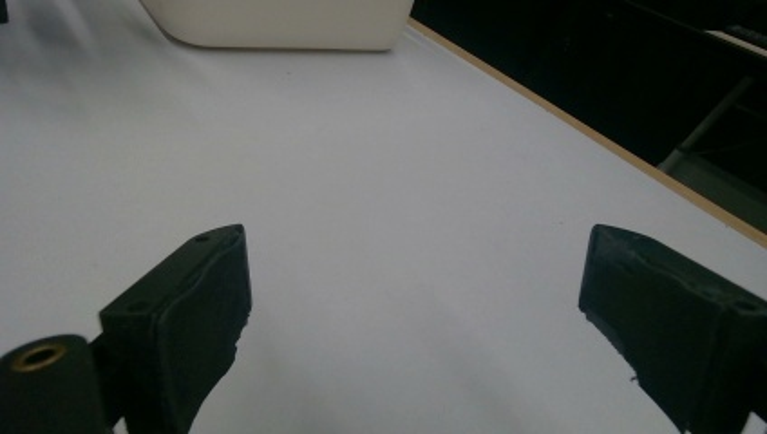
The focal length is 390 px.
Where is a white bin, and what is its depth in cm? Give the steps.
Position in the image: (312, 24)
Edges: (160, 25), (402, 25)
Size in the image = 402 - 160 = 242 px
True size ≈ 22.4 cm
Distance = focal length × true size / size in the image = 390 × 22.4 / 242 = 36.1 cm
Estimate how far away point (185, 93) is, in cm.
26.3
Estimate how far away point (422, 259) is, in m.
0.21
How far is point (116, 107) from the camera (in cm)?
23.1
